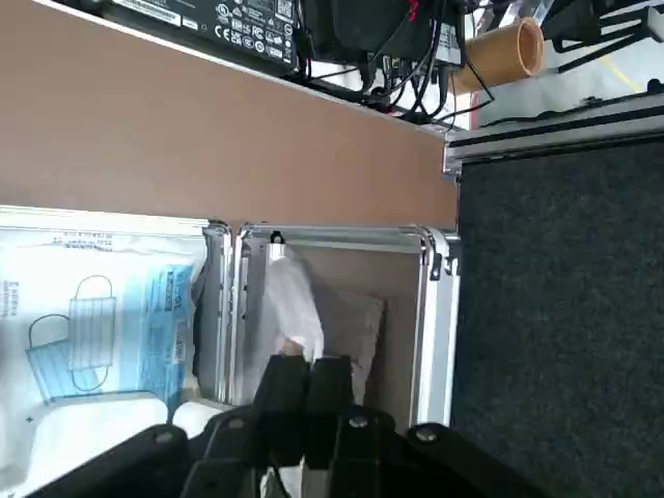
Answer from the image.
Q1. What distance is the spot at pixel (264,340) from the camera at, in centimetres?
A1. 30.3 cm

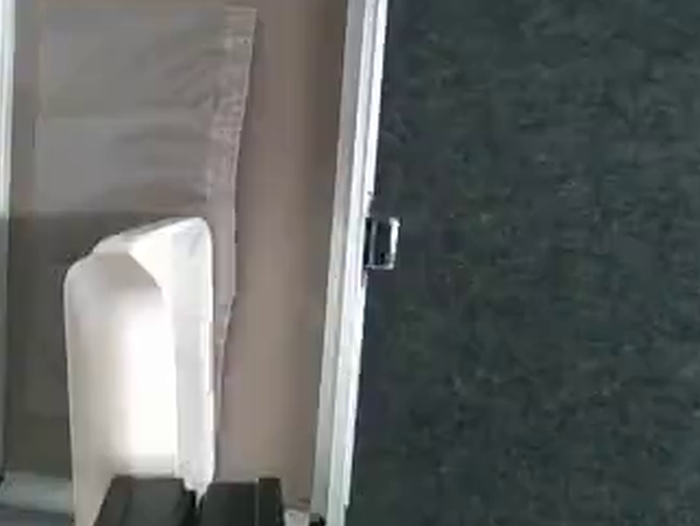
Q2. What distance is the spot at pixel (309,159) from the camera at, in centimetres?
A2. 30.6 cm

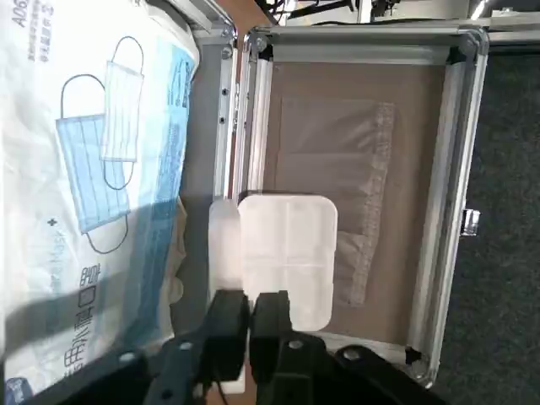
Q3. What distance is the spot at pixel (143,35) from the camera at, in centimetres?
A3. 17.0 cm

